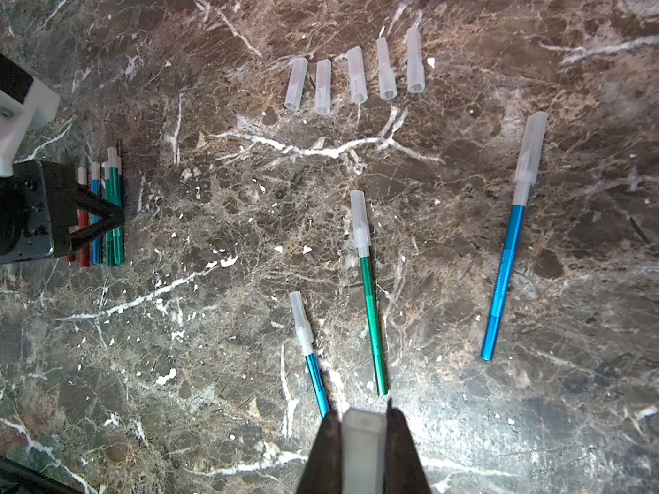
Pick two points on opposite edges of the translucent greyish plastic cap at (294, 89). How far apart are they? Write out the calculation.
Real size: about 4.4 cm
Opposite edges: (290, 110), (301, 56)
Size in pixels = sqrt((301 - 290)^2 + (110 - 56)^2) = 55 px
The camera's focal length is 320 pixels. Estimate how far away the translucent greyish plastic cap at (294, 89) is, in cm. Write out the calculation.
Distance from the camera = focal length * real size / size in pixels = 320 * 4.4 / 55 = 25.6 cm
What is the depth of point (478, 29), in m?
0.220
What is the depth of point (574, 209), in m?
0.193
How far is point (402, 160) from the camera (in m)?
0.237
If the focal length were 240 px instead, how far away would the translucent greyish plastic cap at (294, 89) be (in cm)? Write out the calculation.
Distance from the camera = focal length * real size / size in pixels = 240 * 4.4 / 55 = 19.2 cm
